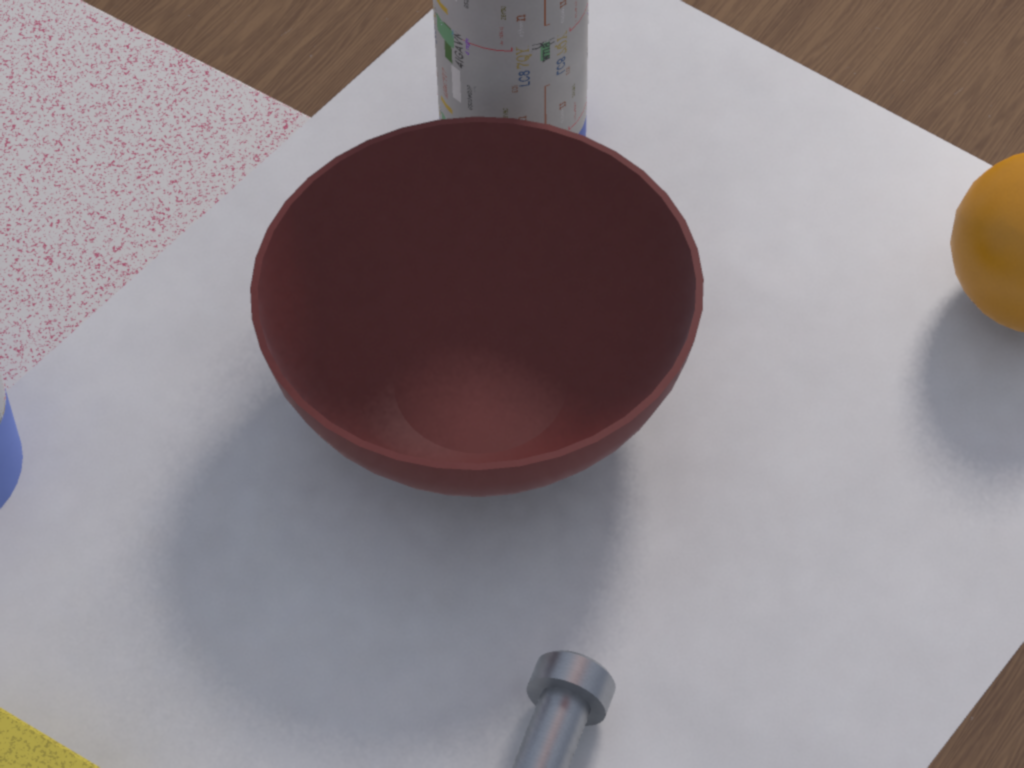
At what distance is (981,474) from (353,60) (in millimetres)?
1221

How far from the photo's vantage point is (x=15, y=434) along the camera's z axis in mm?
1007

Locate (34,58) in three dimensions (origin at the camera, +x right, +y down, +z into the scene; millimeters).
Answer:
(-218, -149, 1156)

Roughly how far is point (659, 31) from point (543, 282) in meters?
0.166

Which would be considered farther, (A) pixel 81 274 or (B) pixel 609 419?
(A) pixel 81 274

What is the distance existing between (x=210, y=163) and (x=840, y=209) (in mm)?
277

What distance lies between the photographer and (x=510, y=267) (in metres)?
1.061

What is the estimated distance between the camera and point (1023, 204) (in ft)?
3.301

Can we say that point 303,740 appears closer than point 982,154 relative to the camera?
Yes

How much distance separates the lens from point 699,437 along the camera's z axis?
1.023 meters

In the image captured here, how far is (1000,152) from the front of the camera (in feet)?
6.806

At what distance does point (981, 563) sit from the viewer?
3.233 ft

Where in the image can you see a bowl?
(477, 303)

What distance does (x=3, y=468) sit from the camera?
99.6 centimetres

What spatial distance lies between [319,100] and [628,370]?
44.90 inches

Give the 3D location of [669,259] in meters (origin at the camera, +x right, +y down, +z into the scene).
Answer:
(0.063, -0.050, 1.014)

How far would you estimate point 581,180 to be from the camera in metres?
1.040
